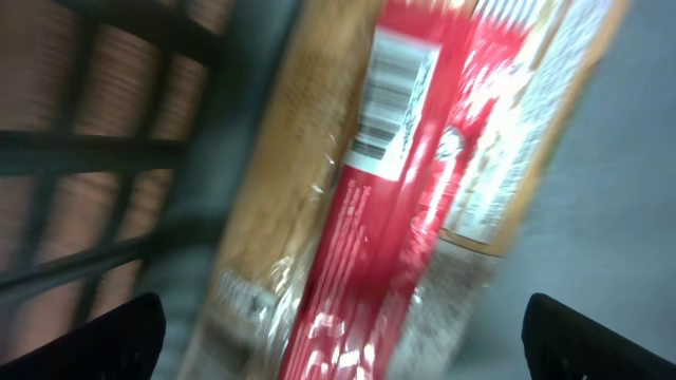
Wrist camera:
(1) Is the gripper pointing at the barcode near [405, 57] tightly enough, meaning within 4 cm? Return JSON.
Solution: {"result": false}
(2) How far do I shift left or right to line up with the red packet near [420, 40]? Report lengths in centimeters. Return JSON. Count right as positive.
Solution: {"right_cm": 2.1}
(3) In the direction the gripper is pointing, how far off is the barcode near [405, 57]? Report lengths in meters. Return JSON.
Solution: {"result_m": 0.020}
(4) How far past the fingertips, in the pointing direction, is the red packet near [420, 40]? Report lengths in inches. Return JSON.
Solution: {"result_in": 0.8}
